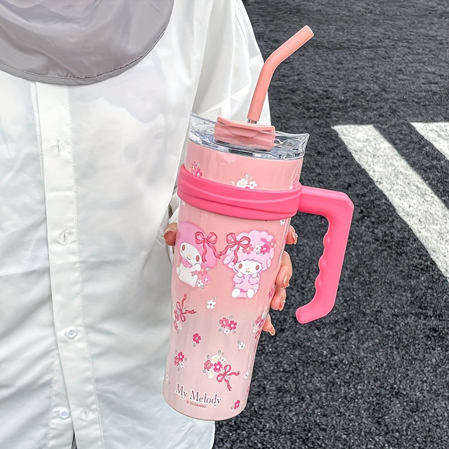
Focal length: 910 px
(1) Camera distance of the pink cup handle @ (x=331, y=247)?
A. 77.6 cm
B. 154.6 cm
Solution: A.
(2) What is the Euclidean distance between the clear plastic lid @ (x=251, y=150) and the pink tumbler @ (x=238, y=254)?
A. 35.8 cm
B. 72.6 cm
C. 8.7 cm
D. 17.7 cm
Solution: C.
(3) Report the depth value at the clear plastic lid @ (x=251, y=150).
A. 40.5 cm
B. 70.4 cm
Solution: B.
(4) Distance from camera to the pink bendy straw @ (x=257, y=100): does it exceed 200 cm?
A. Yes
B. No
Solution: B.
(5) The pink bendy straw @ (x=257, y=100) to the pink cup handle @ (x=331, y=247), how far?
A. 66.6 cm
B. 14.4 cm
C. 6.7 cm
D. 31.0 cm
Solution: B.
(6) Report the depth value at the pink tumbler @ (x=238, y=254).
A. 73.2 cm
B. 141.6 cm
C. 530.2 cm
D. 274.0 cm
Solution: A.
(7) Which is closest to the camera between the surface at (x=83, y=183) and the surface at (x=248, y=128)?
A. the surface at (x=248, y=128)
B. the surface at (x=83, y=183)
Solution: A.
